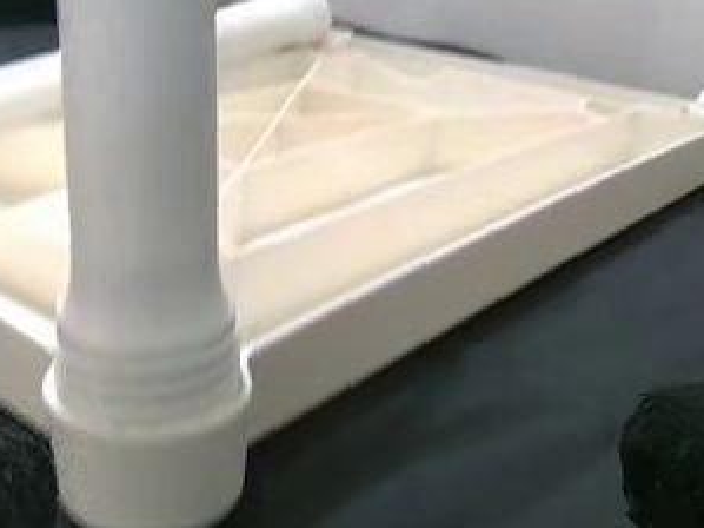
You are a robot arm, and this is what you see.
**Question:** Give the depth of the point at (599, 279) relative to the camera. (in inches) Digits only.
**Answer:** 16.3

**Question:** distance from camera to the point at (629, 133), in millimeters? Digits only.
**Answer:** 519

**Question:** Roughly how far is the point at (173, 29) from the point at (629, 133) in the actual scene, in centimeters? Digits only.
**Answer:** 37.2

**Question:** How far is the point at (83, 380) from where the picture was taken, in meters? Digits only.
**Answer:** 0.216

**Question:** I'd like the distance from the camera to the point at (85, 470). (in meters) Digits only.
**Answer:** 0.223

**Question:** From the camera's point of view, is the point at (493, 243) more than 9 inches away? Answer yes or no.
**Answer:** Yes

